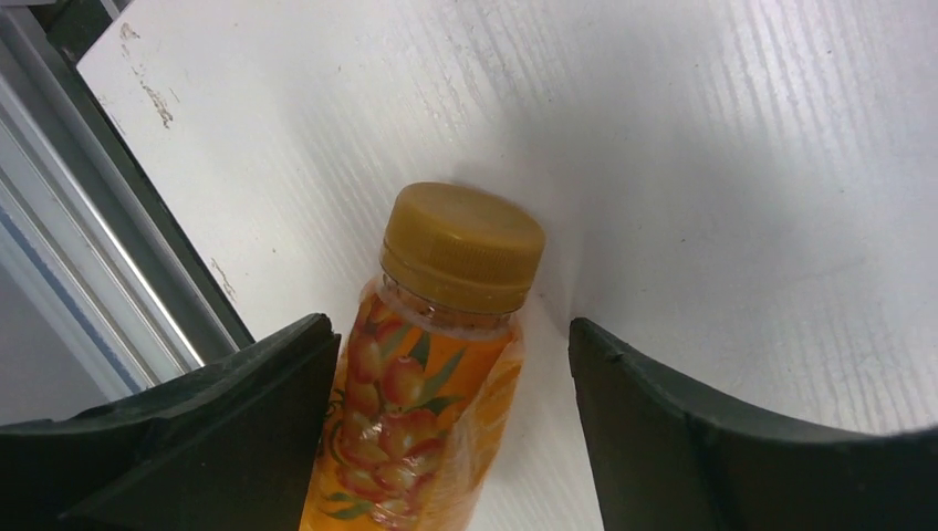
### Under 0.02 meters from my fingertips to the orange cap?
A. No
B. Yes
A

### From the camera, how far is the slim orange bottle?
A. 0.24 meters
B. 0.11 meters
B

